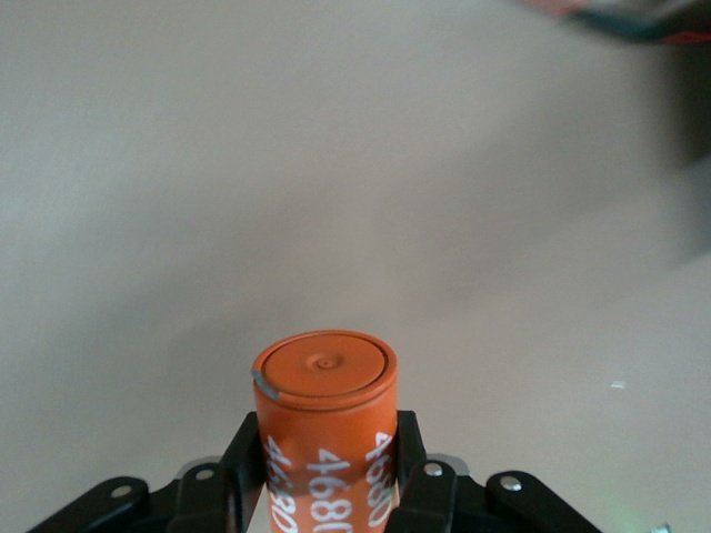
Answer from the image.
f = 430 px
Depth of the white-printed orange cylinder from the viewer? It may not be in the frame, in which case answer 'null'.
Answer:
11.3 centimeters
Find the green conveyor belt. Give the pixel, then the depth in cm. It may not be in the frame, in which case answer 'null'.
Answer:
null
